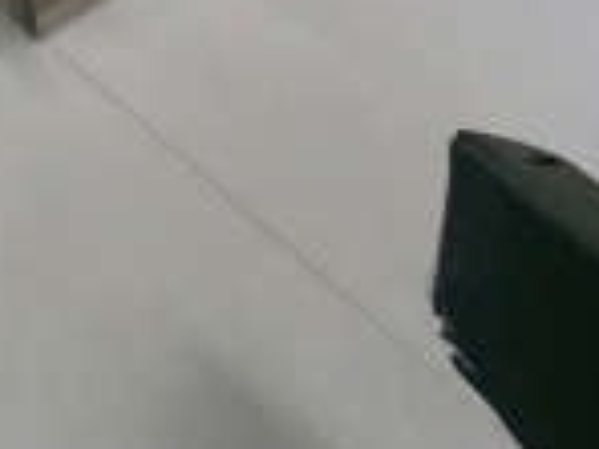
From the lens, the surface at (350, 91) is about 187 millimeters away.
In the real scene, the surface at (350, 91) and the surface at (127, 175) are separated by 51 millimeters, point to point.
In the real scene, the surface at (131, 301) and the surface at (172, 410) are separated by 21 millimeters, point to point.
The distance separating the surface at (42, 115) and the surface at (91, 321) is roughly 48 millimeters.
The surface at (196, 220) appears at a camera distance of 164 millimeters.
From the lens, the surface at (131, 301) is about 153 millimeters away.
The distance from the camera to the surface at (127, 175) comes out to 167 millimeters.
